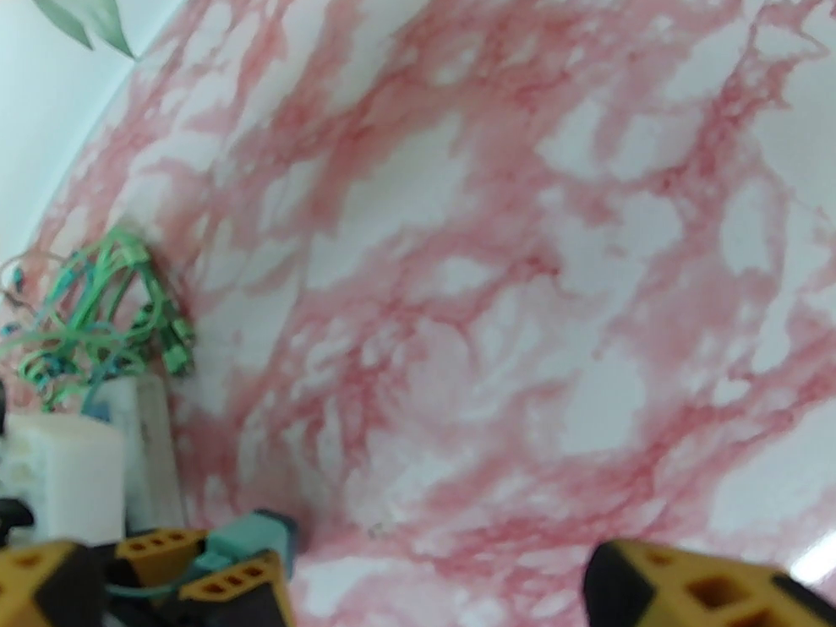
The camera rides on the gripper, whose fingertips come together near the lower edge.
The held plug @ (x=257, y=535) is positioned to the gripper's left.
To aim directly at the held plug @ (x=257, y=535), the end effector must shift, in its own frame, down.
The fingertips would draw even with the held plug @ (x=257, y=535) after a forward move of 11.7 centimeters.
